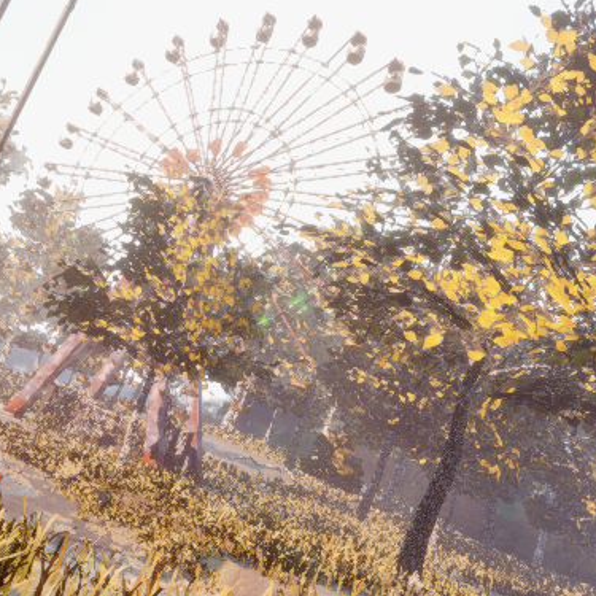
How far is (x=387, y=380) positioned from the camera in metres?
55.7

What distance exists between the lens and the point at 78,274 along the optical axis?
2882 cm

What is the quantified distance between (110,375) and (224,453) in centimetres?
2530

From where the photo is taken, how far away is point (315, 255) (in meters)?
77.9

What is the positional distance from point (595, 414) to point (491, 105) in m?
19.1

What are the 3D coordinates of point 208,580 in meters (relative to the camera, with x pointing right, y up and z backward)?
(-3.09, -9.66, -16.66)

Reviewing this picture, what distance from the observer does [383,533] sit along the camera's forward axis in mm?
52081

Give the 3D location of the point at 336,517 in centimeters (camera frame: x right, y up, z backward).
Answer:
(379, -2434, -5664)

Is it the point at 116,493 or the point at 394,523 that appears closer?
the point at 116,493

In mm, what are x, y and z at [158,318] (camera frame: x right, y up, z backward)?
(-7030, -1064, -24357)

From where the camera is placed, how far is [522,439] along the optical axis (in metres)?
58.4

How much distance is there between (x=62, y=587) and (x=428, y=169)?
32.5 metres

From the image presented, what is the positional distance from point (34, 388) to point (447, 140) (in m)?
37.5

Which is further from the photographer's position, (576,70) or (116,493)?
(576,70)

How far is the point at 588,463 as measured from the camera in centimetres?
7862

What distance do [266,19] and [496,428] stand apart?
5077 cm

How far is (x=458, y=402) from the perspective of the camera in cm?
2929

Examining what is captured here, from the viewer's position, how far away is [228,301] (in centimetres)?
3126

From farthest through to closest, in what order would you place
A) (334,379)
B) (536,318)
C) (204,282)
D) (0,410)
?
(334,379), (0,410), (204,282), (536,318)

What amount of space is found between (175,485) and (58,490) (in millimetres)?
7465

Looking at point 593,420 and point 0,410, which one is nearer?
point 593,420

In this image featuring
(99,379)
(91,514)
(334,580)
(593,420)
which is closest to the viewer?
(334,580)

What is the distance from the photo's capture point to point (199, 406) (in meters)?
47.0
